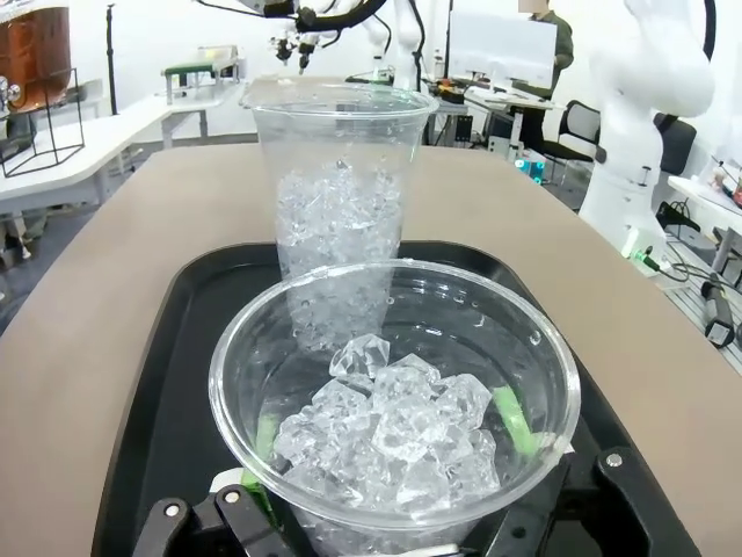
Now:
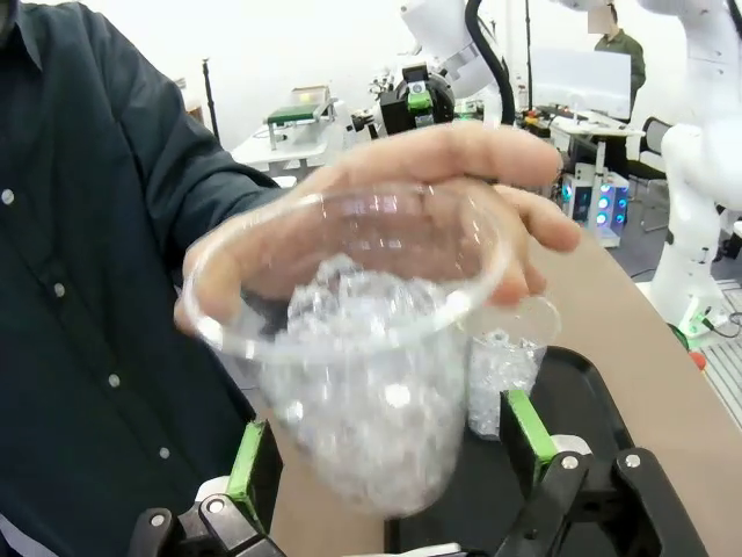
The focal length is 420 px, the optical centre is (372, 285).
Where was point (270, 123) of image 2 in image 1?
[169, 75]
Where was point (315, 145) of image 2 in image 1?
[214, 100]
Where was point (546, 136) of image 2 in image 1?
[460, 103]
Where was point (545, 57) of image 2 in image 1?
[466, 22]
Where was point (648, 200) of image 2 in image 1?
[565, 183]
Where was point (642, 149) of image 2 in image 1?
[562, 131]
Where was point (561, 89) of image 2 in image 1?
[480, 56]
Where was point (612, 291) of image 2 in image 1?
[530, 201]
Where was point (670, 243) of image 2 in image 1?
[601, 161]
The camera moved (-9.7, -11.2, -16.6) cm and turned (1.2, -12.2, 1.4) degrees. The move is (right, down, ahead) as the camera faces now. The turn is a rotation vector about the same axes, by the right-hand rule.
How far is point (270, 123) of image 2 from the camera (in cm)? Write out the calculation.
Match in image 1: (169, 75)
Lens distortion: too large to triangulate
Estimated depth: about 208.6 cm
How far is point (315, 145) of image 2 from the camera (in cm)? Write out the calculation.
Match in image 1: (214, 100)
Lens distortion: too large to triangulate
Estimated depth: about 221.5 cm
